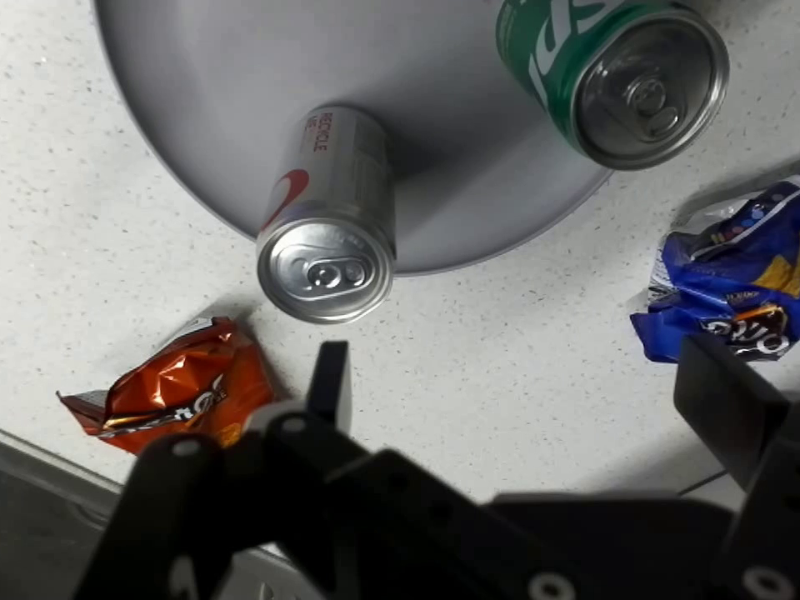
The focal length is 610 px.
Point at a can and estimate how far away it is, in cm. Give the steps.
Pixel: (325, 240)
Endpoints: (271, 215), (393, 215)
Apparent size = 393 - 271 = 122 px
Real size ≈ 5.0 cm
Depth = focal length · real size / apparent size = 610 · 5.0 / 122 = 25.0 cm
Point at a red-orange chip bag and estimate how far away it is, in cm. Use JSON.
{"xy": [196, 388], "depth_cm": 35.4}
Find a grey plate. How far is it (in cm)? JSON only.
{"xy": [225, 65], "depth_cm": 29.2}
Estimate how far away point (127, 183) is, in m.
0.330
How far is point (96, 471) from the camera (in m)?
0.476
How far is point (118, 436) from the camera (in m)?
0.367
